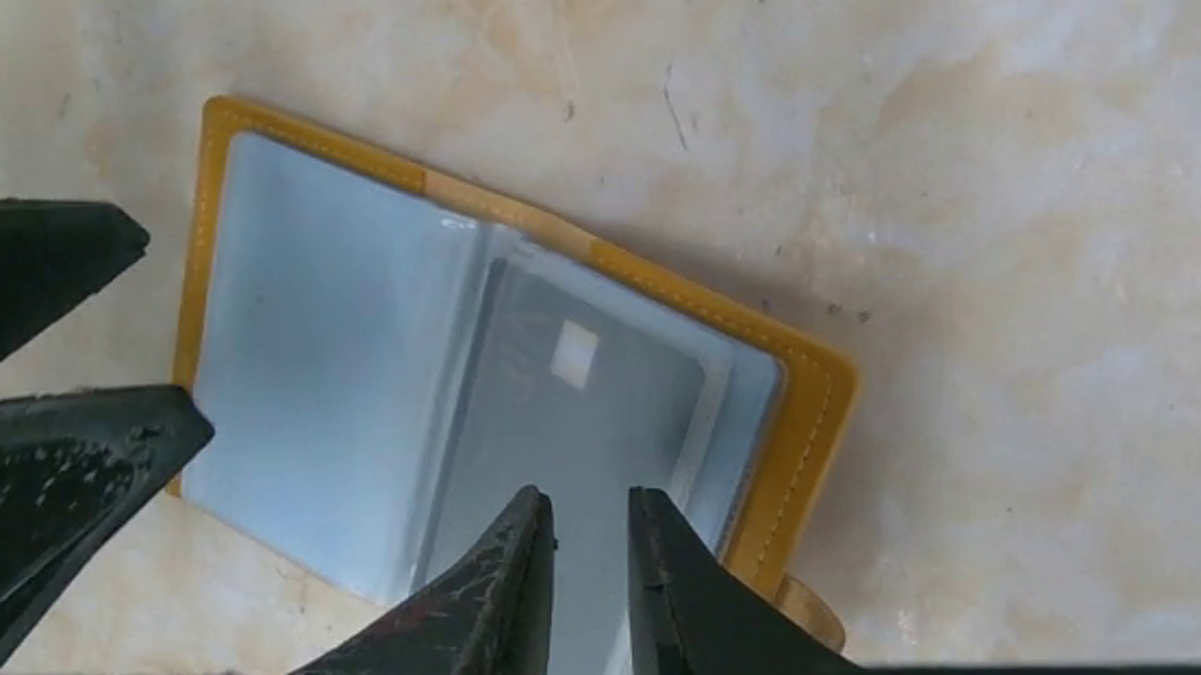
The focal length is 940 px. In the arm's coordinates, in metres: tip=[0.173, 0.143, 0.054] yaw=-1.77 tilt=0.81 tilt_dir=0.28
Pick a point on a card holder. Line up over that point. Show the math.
Card holder: at (441, 354)
Going straight down, the gripper lands at: (662, 459)
Error right in the image ~ -0.053 m
Error up in the image ~ 0.015 m
Image right, in the arm's axes = (cos(yaw), sin(yaw)) = (cos(-1.77), sin(-1.77)) = (-0.198, -0.980)
Image up, in the arm's axes = (-sin(yaw), cos(yaw)) = (0.980, -0.198)
Move = error right * image right + error up * image up = -0.053 * (-0.198, -0.980) + 0.015 * (0.980, -0.198) = (0.025, 0.049) m
New position = tip + move = (0.173, 0.143) + (0.025, 0.049) = (0.198, 0.192) m
Length of the move = sqrt(0.025**2 + 0.049**2) = 0.055 m
Lined up to begin with (within 0.02 m)? 0.055 >= 0.02, so no
